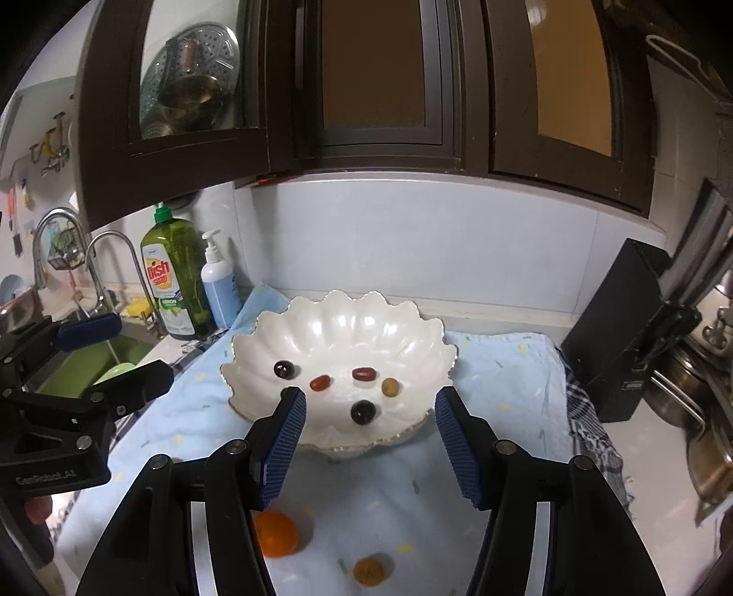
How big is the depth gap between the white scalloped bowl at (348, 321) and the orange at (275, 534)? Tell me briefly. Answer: 27.3 centimeters.
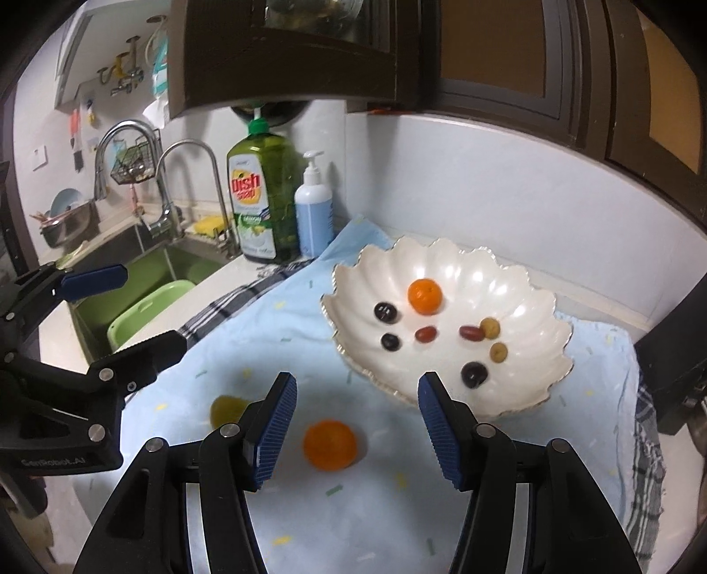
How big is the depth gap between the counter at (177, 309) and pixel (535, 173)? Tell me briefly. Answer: 9.0 centimeters.
